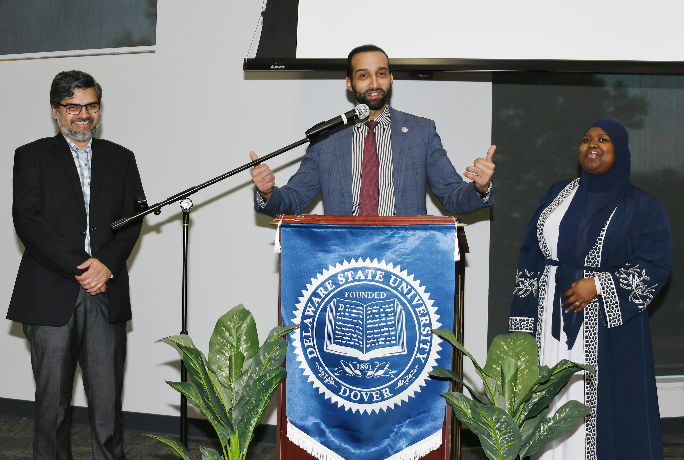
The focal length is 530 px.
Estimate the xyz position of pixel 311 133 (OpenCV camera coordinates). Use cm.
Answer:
(-11, -36, 197)

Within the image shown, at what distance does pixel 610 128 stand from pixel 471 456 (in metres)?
1.97

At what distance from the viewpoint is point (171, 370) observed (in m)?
3.47

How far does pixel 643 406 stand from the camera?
234cm

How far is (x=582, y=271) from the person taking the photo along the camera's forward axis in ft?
7.89

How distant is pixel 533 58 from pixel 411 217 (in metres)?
1.40

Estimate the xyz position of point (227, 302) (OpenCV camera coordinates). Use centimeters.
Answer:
(-74, 47, 345)

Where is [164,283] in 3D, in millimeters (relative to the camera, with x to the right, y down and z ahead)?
(-1170, 352, 3520)

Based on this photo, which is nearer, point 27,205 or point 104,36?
point 27,205

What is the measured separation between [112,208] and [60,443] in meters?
1.10

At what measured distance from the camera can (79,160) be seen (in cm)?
259

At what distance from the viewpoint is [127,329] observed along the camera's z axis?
355cm

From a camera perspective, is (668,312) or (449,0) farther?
(668,312)

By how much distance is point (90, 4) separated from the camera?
363cm

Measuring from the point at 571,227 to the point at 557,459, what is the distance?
106cm

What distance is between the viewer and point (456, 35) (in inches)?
110

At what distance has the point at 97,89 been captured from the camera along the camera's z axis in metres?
2.61

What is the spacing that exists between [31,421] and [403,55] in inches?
133

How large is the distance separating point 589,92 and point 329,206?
1.94m

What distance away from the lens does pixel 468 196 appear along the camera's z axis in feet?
6.85
